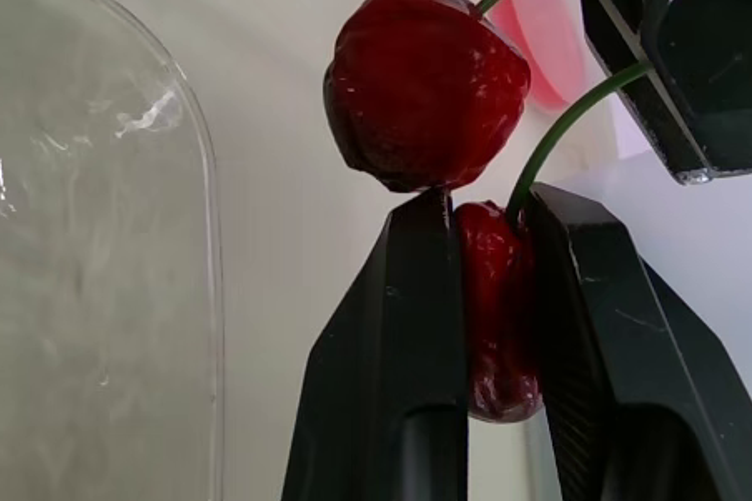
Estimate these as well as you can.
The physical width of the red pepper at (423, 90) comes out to 2.8 cm.
